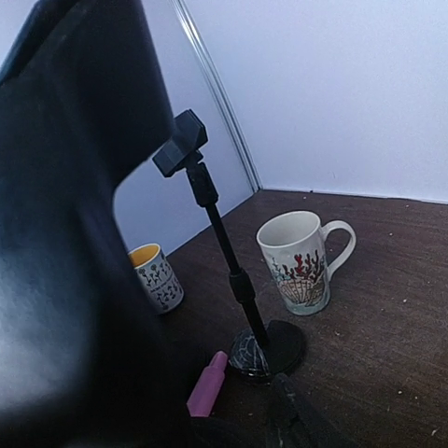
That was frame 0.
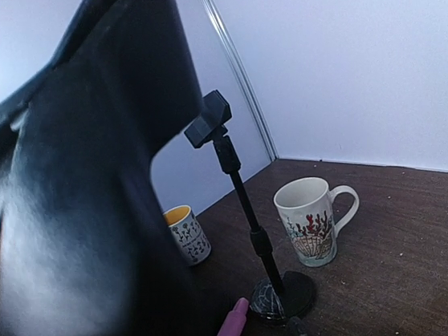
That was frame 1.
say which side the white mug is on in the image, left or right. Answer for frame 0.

Right.

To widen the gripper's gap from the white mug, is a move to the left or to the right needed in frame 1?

Left.

